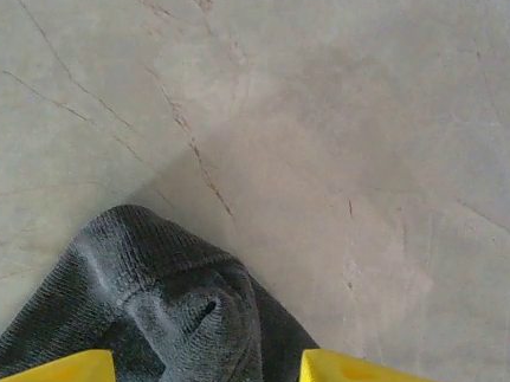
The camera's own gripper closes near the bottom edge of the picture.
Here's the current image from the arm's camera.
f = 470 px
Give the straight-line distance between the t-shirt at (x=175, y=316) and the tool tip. 2.5 centimetres.
